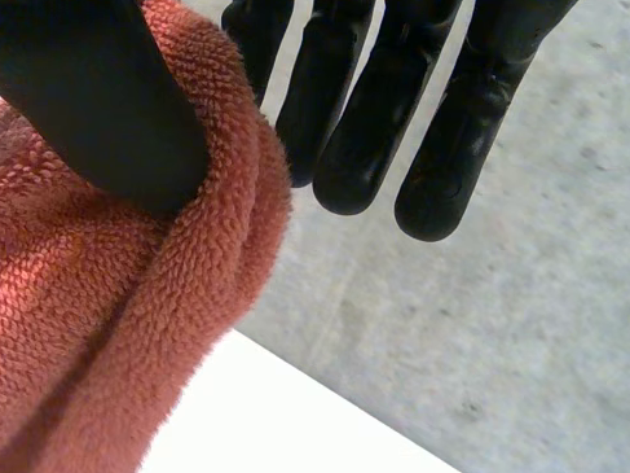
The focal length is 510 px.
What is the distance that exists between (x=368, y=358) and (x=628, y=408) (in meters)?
0.289

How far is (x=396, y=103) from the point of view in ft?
0.435

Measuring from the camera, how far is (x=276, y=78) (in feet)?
2.465

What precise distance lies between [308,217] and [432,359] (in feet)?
0.822

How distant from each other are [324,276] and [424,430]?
0.769 ft

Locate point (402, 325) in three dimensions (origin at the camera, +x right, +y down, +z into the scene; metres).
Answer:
(0.112, 0.115, 0.673)

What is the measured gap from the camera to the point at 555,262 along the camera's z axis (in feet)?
1.978

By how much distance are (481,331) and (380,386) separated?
0.150 meters

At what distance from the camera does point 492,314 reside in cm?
62.9

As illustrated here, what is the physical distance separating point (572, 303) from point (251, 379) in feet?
1.279

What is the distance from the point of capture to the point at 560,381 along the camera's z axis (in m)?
0.600

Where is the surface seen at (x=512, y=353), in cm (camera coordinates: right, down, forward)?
(23.1, 13.6, 62.0)

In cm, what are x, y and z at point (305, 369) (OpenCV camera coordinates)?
(-1.4, 18.8, 72.8)

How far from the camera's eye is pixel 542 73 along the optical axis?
1.995 feet

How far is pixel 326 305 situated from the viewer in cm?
71.7

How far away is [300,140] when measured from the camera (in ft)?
0.468

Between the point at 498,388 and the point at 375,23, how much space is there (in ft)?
1.616

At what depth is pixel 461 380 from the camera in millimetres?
644
